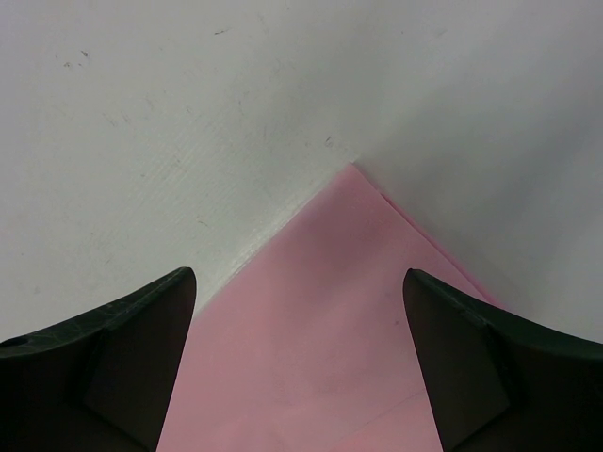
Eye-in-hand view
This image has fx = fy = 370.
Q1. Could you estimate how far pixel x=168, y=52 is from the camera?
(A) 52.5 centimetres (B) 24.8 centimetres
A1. (B)

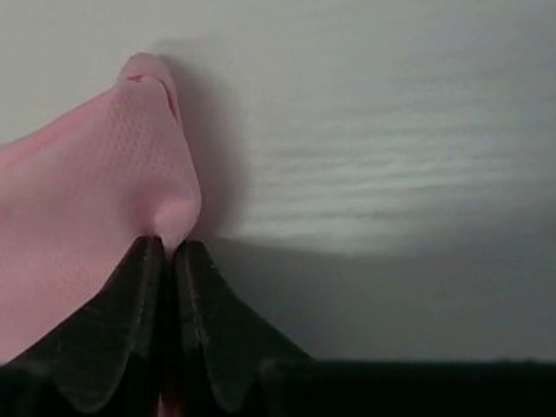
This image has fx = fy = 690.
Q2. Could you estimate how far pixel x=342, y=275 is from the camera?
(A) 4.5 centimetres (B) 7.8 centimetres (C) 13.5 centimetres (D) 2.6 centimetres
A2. (C)

